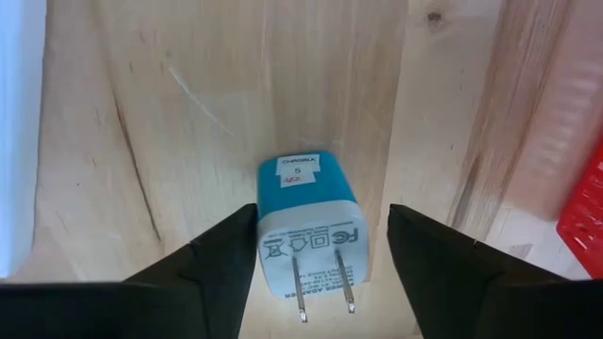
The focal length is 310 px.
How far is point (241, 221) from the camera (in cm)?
8.9
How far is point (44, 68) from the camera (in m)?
0.09
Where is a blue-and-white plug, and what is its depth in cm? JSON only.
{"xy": [308, 224], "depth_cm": 8.6}
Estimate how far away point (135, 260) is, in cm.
13.4
